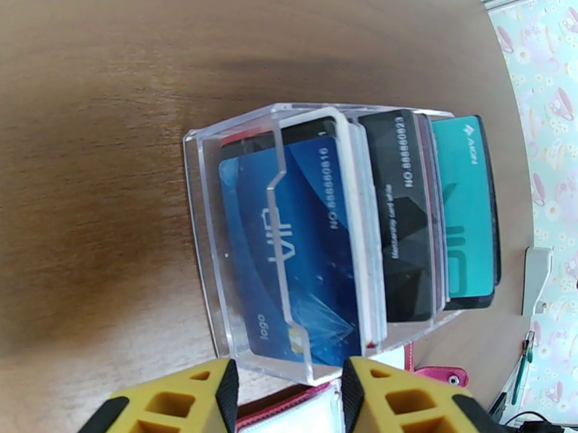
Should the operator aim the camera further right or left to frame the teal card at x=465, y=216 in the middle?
Right.
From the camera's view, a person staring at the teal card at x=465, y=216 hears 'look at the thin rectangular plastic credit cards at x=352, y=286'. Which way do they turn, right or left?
Left.
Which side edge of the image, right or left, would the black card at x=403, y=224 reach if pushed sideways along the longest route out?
Left.
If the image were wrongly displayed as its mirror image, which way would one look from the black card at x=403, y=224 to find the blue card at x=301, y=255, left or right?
Right.
